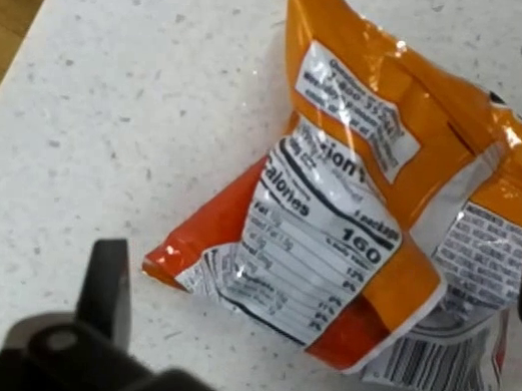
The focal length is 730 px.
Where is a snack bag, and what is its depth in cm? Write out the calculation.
Position in the image: (358, 241)
Edge pixels: (349, 372), (497, 97)
Size in the image = sqrt((497 - 349)**2 + (372 - 97)**2) = 312 px
Real size ~ 8.4 cm
Distance = focal length * real size / size in the image = 730 * 8.4 / 312 = 19.7 cm
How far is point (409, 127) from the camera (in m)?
0.184
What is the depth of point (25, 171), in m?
0.231
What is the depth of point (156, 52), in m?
0.218
